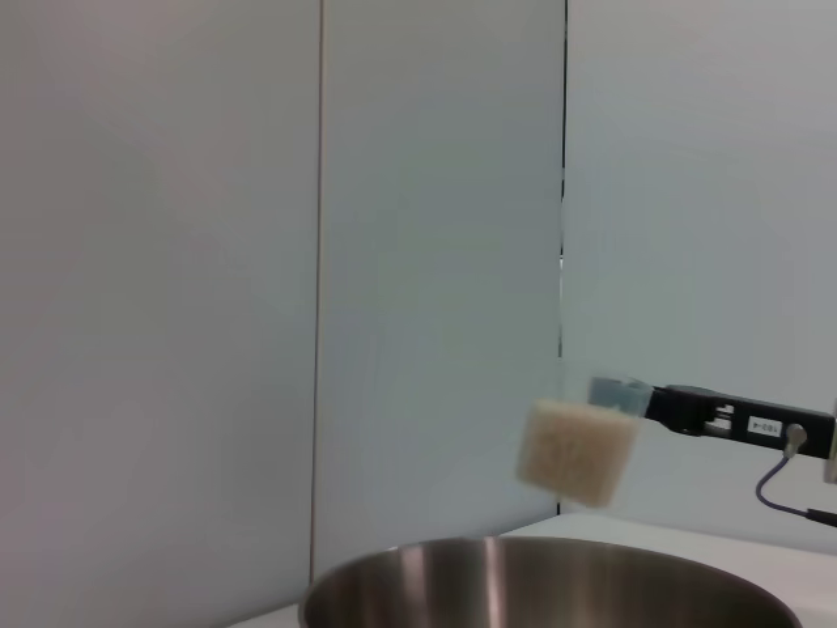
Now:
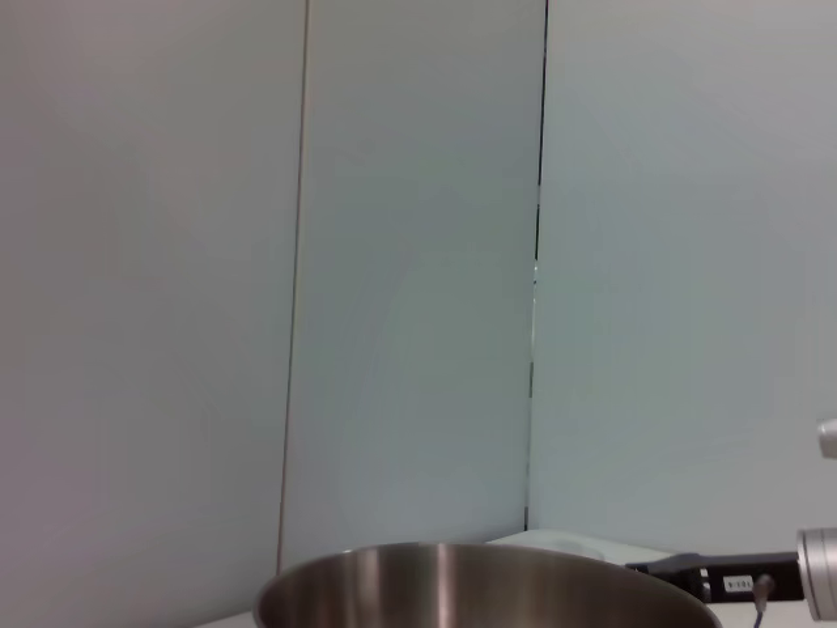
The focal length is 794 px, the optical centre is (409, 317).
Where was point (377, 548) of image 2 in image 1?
[422, 545]
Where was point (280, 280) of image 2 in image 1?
[304, 267]
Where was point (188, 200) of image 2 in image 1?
[208, 185]
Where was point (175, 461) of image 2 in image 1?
[203, 457]
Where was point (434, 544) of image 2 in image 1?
[481, 539]
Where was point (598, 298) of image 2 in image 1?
[627, 279]
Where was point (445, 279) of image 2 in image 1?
[470, 263]
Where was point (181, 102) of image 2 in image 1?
[197, 82]
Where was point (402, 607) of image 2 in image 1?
[450, 605]
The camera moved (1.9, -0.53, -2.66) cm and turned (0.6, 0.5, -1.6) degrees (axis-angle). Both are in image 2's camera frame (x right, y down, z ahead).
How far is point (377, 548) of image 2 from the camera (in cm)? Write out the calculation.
Match in image 1: (422, 545)
Lens distortion: small
With the camera's turn undone = (422, 545) rotated by (-0.6, -0.5, 1.6) degrees = (409, 554)
Shift in x = 409 - 377 = 32 px
Pixels from centre = 409 - 409 = 0 px
Depth = (focal length * move right - pixels from centre * move ahead) / shift = (794 * 1.9 - 0 * (-2.66)) / 32 = (1508.6 - 0) / 32 = 1508.6 / 32 = 47.1 cm
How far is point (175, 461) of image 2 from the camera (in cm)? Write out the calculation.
Match in image 1: (203, 457)
Lens distortion: small
With the camera's turn undone = (203, 457) rotated by (-0.6, -0.5, 1.6) degrees = (191, 460)
Shift in x = 191 - 175 = 16 px
Pixels from centre = 191 - 409 = -218 px
Depth = (focal length * move right - pixels from centre * move ahead) / shift = (794 * 1.9 - (-218) * (-2.66)) / 16 = (1508.6 - 579.88) / 16 = 928.72 / 16 = 58.0 cm
